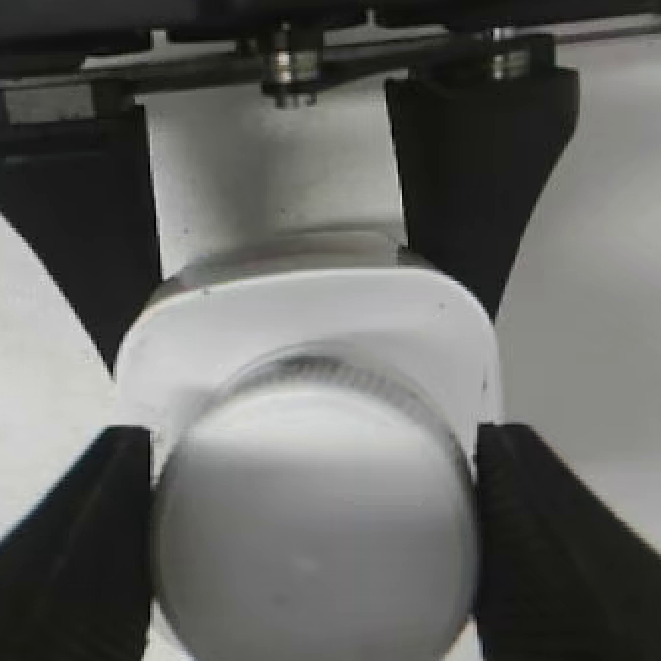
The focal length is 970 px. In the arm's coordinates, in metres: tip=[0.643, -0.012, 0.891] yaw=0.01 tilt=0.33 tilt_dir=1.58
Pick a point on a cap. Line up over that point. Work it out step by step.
Cap: pixel (313, 555)
Spot straight below the gripper: (317, 499)
Gap right in the picture ≈ -0.001 m
Gap up in the picture ≈ -0.001 m
Picture right, in the arm's axes = (cos(yaw), sin(yaw)) = (cos(0.01), sin(0.01)) = (1.000, 0.010)
Picture up, in the arm's axes = (-sin(yaw), cos(yaw)) = (-0.010, 1.000)
Move = gap right * picture right + gap up * picture up = -0.001 * (1.000, 0.010) + (-0.001) * (-0.010, 1.000) = (-0.001, -0.001) m
Goal = tip + move = (0.643, -0.012) + (-0.001, -0.001) = (0.642, -0.013) m
Length of the move = sqrt((-0.001)^2 + (-0.001)^2) = 0.001 m
Already lined up (within 0.02 m)? 0.001 < 0.02, so yes
